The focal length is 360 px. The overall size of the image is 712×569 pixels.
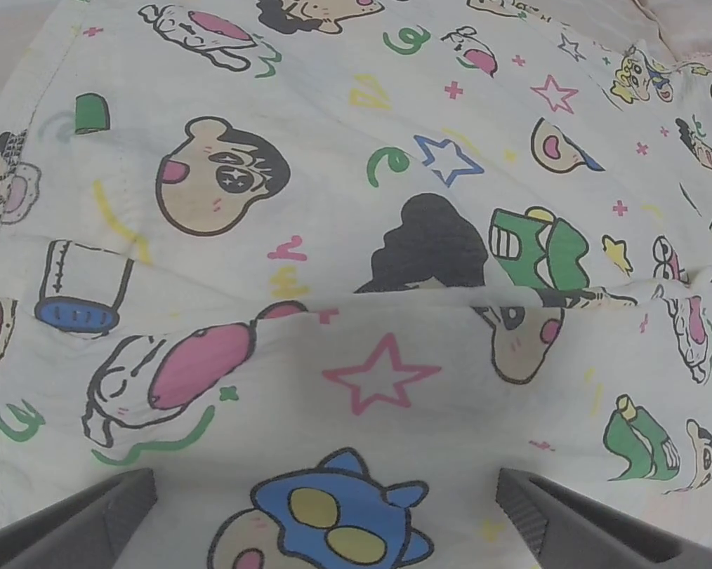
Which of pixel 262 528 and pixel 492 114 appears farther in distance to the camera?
pixel 492 114

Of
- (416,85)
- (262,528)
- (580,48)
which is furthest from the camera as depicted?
(580,48)

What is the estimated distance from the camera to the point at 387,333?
0.313 ft

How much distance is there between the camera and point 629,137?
0.206 m

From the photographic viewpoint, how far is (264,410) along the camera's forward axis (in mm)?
84

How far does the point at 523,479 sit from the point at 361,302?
0.211ft

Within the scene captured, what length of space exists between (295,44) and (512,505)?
0.186 meters

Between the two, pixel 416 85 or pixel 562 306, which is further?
pixel 416 85

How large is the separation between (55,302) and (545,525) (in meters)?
0.133

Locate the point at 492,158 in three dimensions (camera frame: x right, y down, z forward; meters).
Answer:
(0.060, -0.056, 0.153)

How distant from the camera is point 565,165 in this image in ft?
0.554

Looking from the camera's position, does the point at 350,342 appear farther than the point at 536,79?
No

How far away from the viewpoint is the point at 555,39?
22.0cm

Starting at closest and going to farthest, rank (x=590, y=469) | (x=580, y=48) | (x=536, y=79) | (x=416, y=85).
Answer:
(x=590, y=469), (x=416, y=85), (x=536, y=79), (x=580, y=48)

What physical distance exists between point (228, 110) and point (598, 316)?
0.489ft

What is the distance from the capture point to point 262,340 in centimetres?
8.7

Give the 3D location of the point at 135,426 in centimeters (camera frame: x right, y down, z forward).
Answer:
(-5.1, 3.3, 7.3)

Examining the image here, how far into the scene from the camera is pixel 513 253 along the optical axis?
0.134 m

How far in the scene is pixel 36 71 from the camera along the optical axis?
9.7 cm

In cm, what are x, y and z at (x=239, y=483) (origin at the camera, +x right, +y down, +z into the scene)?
(-2.8, 4.9, 8.0)

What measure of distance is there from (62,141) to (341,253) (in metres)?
0.099

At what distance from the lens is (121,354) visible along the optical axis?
76 mm

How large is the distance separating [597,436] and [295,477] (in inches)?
4.10
